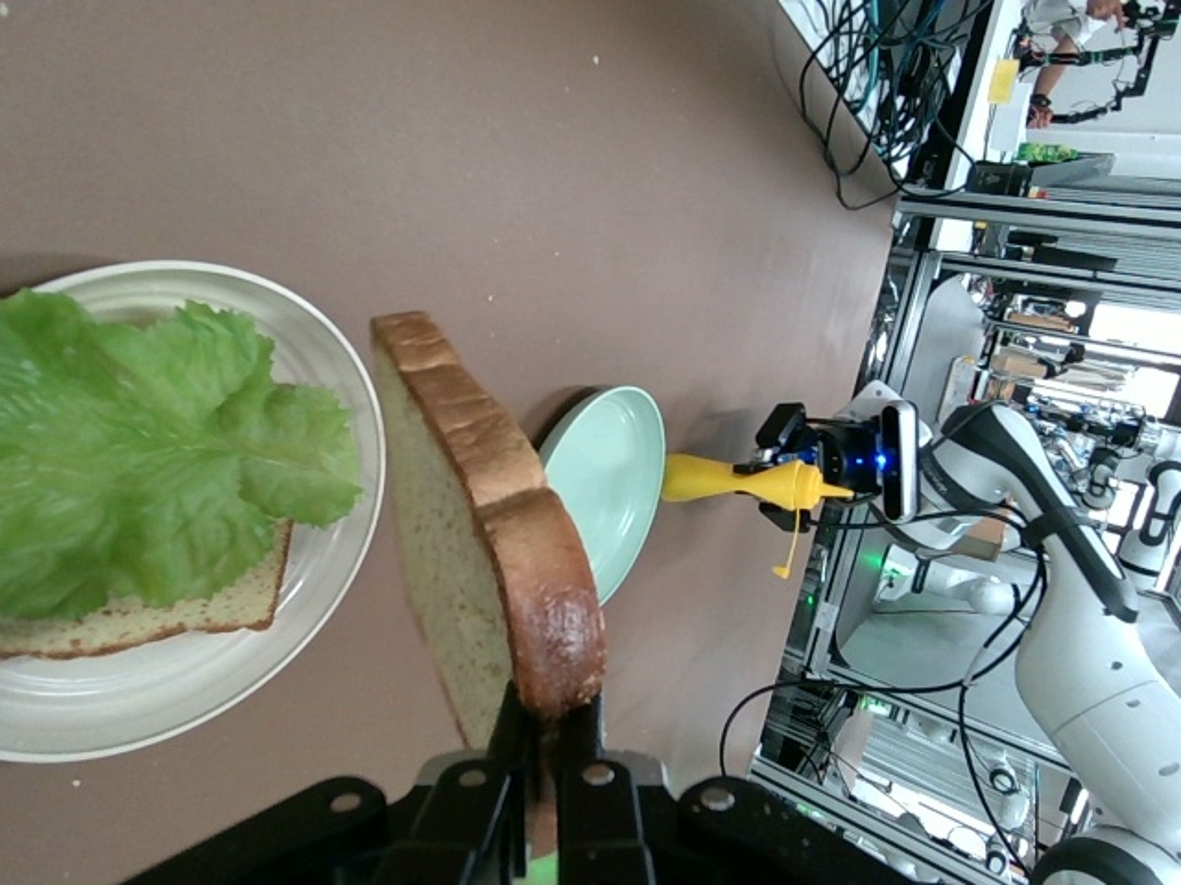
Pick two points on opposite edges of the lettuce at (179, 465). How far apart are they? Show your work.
Real span ≈ 10.7 cm
Edge pixels: (179, 308), (179, 598)
Span in the image = 598 − 308 = 290 px
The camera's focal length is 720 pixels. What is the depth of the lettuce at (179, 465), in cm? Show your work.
Distance from the camera = focal length × real span / span in the image = 720 × 10.7 / 290 = 26.6 cm
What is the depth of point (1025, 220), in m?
1.284
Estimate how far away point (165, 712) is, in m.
0.307
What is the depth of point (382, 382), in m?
0.182
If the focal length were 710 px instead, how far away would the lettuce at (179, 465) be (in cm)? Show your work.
Distance from the camera = focal length × real span / span in the image = 710 × 10.7 / 290 = 26.2 cm
